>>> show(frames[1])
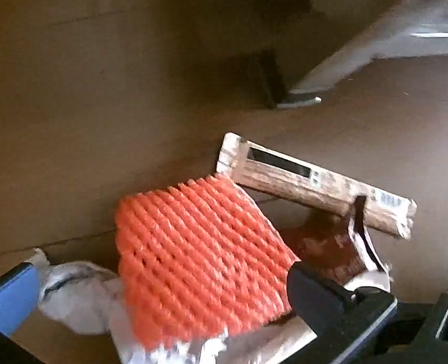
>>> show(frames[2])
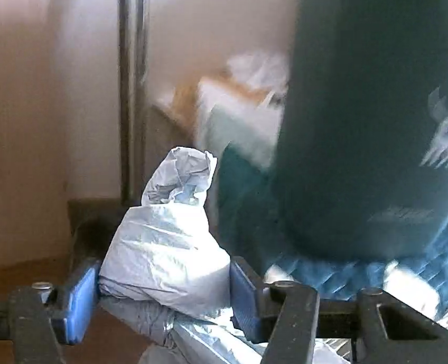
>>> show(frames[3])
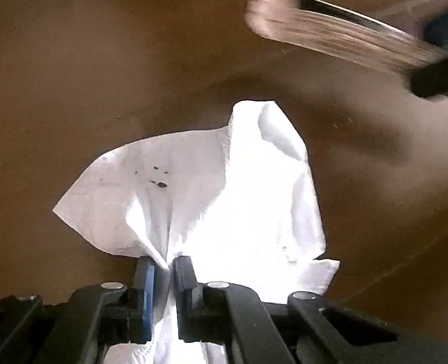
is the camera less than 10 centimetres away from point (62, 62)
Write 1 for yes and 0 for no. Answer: 0
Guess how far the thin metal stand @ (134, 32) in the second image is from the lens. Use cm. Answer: 59.1
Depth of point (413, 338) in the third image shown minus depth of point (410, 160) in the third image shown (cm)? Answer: -14.9
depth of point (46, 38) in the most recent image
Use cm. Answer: 19.9
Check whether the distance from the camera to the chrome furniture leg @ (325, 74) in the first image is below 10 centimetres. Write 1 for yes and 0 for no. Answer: 0
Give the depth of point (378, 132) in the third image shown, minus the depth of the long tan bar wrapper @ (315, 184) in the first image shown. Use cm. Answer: -5.3
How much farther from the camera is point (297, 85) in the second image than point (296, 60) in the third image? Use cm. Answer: 17.4
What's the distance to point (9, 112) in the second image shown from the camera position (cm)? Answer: 57.3
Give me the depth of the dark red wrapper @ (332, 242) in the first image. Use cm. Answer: 27.2
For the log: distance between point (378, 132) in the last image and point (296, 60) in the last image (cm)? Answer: 6.3
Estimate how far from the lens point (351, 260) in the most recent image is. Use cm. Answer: 21.1
